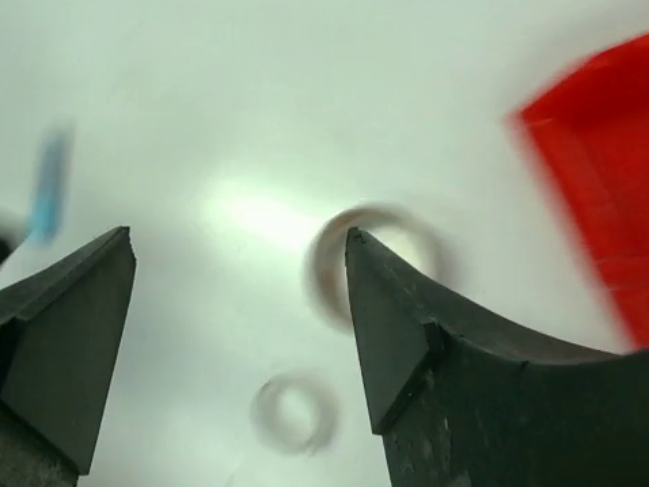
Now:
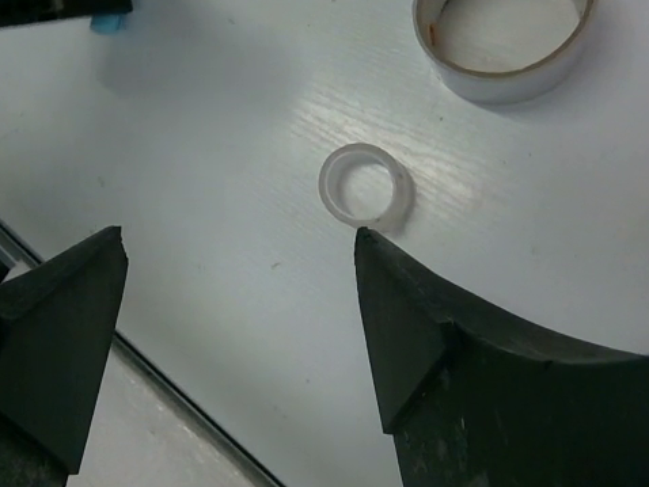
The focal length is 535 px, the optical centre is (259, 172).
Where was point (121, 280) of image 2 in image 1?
on the gripper
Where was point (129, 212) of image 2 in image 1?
hidden
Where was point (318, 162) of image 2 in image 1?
[252, 389]
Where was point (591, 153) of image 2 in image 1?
hidden
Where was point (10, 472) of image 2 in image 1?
on the gripper
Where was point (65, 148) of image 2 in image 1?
hidden
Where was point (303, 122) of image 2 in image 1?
[234, 355]
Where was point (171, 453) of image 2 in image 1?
out of view
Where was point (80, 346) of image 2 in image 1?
on the gripper
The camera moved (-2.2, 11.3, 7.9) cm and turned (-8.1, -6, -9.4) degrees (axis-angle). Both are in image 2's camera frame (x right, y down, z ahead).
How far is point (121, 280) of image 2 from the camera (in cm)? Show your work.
Same point in image 1: it moves with the camera, so can't triangulate
Depth by eye ≈ 14.5 cm
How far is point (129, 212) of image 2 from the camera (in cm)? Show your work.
Same point in image 1: hidden, so can't triangulate
Depth by eye ≈ 40.2 cm
